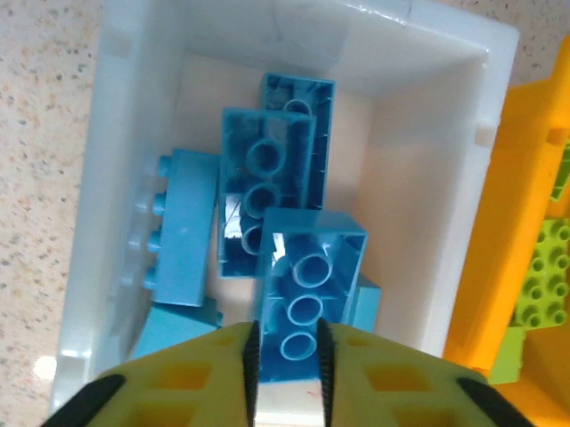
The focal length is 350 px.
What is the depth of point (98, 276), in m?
0.095
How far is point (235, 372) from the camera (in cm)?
6.3
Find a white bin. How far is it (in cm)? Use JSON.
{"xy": [420, 68], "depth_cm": 12.5}
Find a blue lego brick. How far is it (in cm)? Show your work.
Position in the image: (265, 144)
Edge pixels: (219, 192), (307, 197)
Size in the image = sqrt((307 - 219)^2 + (197 - 192)^2) = 88 px
True size ≈ 3.4 cm
Distance from the camera = focal length * true size / size in the image = 350 * 3.4 / 88 = 13.5 cm
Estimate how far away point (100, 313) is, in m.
0.098
